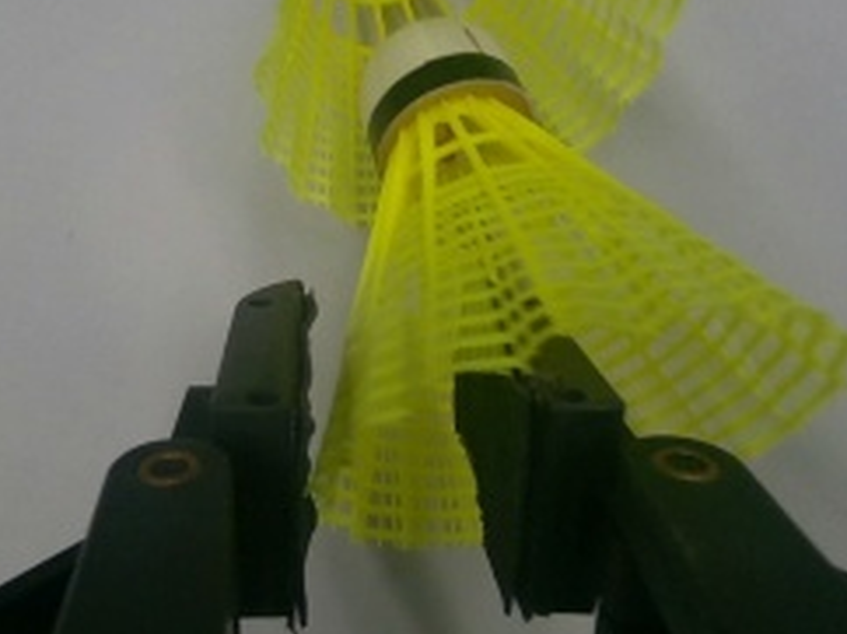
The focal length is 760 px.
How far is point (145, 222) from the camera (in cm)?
14.6
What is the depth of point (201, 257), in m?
0.143
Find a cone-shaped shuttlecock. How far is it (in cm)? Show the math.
Pixel: (526, 253)
Edges: (357, 533), (633, 189)
Size in pixels = sqrt((633 - 357)**2 + (533 - 189)**2) = 441 px
Real size ~ 5.3 cm
Depth = focal length * real size / size in pixels = 760 * 5.3 / 441 = 9.1 cm
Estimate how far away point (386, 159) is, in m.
0.101
